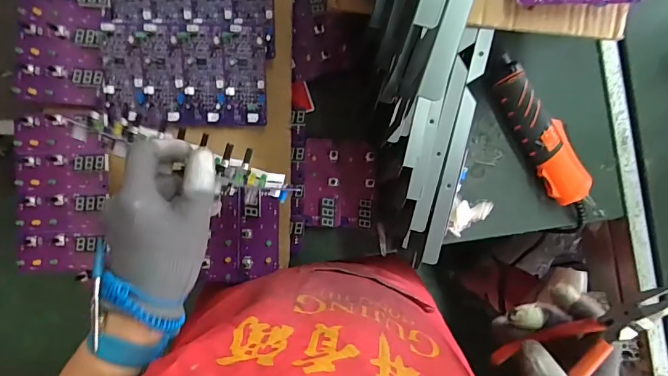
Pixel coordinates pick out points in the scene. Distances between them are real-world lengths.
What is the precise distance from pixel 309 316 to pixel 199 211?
118 mm

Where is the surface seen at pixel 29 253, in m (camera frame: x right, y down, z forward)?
(-0.364, 0.078, 0.481)

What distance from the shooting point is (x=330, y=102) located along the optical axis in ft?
1.84

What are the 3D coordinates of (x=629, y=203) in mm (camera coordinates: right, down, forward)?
(386, 22, 564)

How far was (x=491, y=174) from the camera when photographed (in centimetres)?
56.7

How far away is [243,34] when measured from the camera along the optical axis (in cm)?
47.2

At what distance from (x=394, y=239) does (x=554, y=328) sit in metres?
0.26

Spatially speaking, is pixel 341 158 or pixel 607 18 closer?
pixel 607 18

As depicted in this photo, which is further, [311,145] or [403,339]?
[311,145]

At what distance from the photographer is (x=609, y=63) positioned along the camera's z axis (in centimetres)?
57.5

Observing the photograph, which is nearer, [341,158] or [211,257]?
[211,257]

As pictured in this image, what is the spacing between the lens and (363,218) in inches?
20.98

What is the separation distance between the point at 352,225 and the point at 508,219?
21.0cm

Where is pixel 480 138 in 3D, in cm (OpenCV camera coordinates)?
(19.2, -6.4, 56.5)

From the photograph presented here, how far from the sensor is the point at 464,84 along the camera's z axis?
416 millimetres

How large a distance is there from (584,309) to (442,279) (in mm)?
974

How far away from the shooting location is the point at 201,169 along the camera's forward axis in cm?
29.5

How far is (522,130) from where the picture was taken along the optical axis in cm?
53.8

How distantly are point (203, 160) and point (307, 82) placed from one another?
297 mm

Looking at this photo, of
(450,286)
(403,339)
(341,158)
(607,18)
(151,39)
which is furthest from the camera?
(450,286)

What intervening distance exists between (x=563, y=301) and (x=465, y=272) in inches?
35.91

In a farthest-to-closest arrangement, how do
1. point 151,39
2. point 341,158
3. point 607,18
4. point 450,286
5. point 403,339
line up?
point 450,286 > point 341,158 > point 151,39 > point 607,18 > point 403,339

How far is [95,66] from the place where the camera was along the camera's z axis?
498 mm
